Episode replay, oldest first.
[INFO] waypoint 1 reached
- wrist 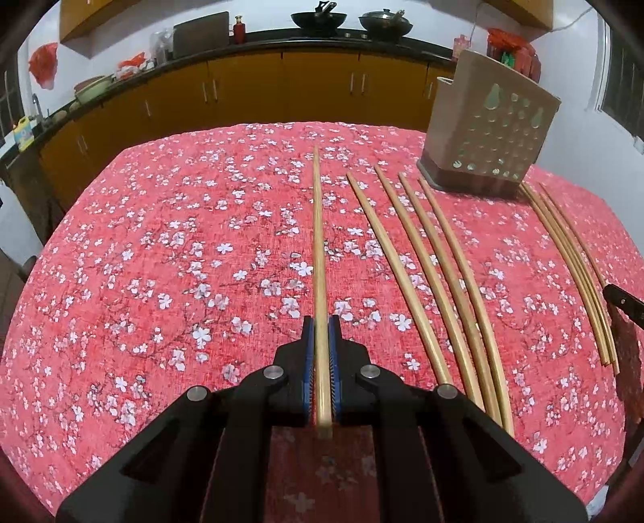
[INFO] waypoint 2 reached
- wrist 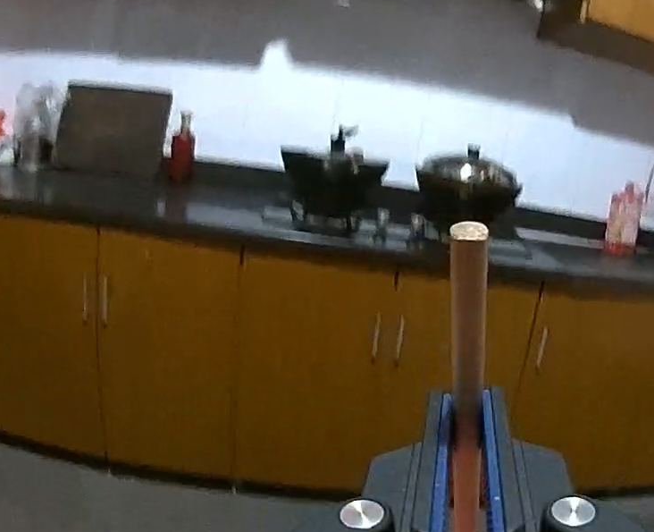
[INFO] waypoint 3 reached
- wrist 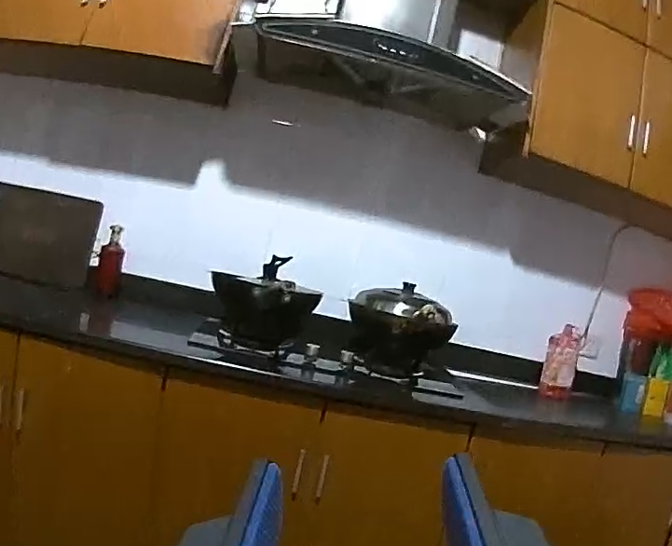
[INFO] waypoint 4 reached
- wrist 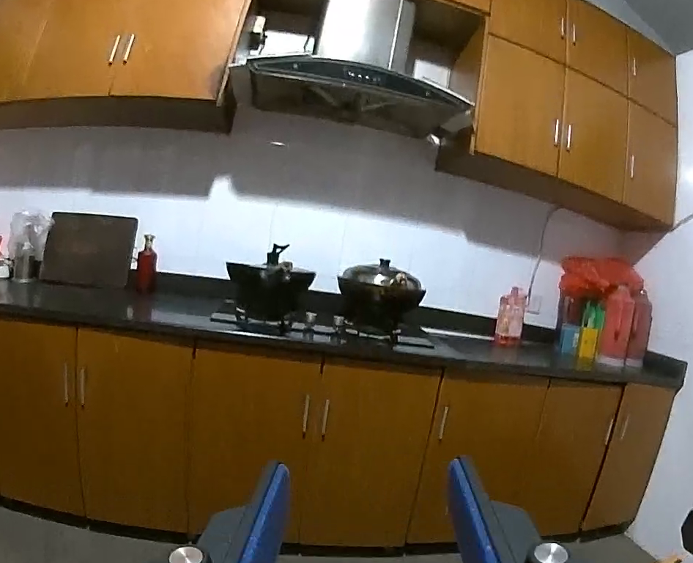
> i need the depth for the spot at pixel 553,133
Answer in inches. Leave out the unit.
63.6
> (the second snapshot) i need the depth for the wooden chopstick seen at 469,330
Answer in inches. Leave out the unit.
4.3
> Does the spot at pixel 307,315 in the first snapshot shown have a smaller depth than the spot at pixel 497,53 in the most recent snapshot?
yes
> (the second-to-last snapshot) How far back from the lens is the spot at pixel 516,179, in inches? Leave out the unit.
74.9
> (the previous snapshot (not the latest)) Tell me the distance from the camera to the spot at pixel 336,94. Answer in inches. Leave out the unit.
72.9
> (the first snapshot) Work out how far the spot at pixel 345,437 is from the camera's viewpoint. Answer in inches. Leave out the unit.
3.7
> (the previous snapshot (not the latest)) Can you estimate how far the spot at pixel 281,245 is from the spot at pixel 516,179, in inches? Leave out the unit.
32.7
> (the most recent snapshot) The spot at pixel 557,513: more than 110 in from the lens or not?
no
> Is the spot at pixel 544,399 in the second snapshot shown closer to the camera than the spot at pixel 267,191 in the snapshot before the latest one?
yes
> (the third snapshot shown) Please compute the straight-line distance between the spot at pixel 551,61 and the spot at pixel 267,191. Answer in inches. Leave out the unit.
39.1
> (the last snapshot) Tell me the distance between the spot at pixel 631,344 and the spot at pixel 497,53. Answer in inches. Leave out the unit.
54.2
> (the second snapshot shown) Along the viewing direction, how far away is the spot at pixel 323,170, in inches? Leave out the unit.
56.9
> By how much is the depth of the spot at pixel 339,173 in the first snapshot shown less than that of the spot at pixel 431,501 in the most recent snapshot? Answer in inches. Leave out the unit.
45.7
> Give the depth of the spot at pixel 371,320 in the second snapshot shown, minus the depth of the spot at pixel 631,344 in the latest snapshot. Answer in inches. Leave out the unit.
-15.4
